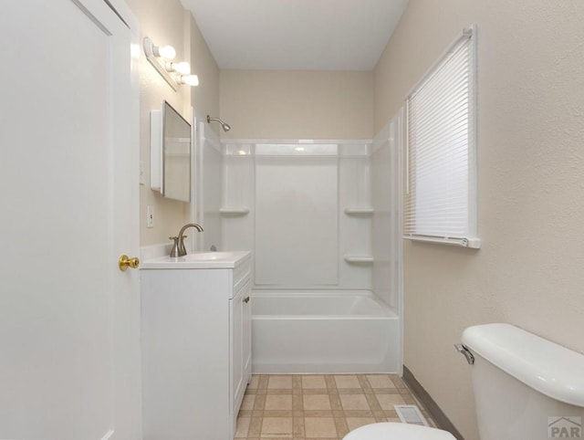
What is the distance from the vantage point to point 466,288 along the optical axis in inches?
57.1

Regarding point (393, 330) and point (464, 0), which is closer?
point (464, 0)

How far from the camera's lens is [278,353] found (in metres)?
2.42

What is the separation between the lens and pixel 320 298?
3188 millimetres

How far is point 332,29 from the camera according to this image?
8.33 ft

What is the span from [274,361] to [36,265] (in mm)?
1867

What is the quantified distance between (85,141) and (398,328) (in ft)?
7.49

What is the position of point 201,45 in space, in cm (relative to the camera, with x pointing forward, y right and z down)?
(262, -75, -145)

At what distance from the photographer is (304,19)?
7.89ft

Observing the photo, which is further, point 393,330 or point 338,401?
point 393,330

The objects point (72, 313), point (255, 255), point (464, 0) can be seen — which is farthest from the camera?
point (255, 255)

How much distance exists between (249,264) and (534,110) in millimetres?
1755

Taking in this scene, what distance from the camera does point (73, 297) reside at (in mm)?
1087

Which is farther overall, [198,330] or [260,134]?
[260,134]

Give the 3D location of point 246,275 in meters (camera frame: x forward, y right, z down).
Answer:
(2.07, -0.30, 0.36)

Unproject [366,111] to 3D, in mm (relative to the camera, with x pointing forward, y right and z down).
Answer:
(3293, 775, -1127)

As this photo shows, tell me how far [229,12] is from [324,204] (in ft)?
6.11

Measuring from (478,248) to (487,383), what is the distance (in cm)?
59

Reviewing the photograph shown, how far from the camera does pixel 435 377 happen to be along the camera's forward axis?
180 centimetres

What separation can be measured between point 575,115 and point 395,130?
5.60 feet

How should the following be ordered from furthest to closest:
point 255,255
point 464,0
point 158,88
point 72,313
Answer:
1. point 255,255
2. point 158,88
3. point 464,0
4. point 72,313

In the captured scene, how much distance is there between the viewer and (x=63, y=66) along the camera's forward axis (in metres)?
1.03

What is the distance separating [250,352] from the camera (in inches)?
88.2
